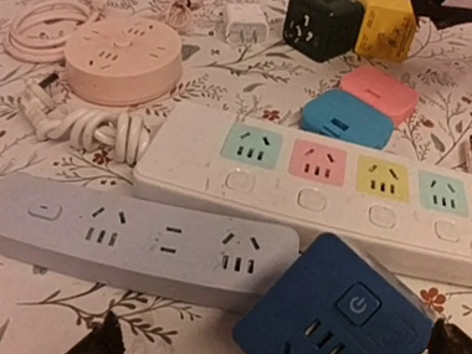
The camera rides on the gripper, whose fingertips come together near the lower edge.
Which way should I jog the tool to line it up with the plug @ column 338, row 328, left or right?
Right
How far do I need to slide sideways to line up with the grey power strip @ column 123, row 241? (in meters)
0.076 m left
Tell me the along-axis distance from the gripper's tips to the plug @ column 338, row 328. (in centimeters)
3.6 cm
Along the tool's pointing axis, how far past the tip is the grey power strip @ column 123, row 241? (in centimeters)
9.2 cm
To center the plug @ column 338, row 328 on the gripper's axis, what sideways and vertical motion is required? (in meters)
0.022 m right, 0.037 m down
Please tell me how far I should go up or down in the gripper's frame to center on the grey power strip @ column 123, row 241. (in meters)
0.044 m down
